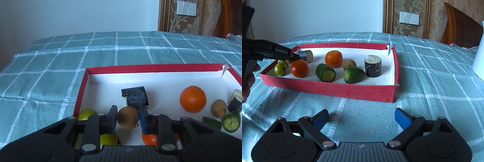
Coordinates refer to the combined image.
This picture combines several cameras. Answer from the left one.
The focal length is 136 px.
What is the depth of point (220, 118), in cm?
17.6
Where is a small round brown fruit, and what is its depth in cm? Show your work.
Pixel: (128, 117)
Edge pixels: (126, 129), (129, 106)
Span in the image = √((129 - 126)² + (129 - 106)²) = 23 px
Physical span ≈ 2.5 cm
Depth = focal length × physical span / span in the image = 136 × 2.5 / 23 = 14.8 cm
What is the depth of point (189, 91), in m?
0.19
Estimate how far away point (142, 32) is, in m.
0.53
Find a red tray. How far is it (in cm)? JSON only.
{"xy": [156, 68], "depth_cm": 25.4}
